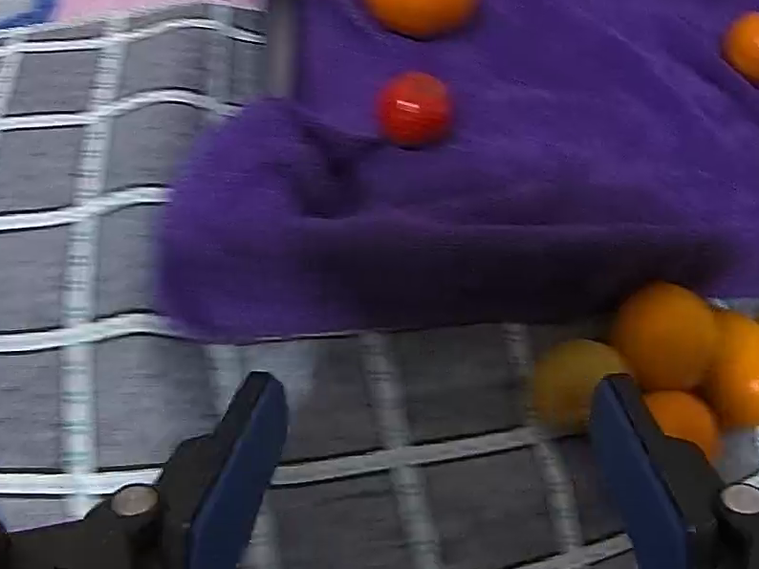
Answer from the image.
(1) If this photo were mirrored left-to-right, would the small red fruit @ (415,101) appear on the right or left of the yellow-green fruit @ (564,382)?
Solution: Right
(2) Answer false or true: the yellow-green fruit @ (564,382) is to the right of the small red fruit @ (415,101).
Solution: True
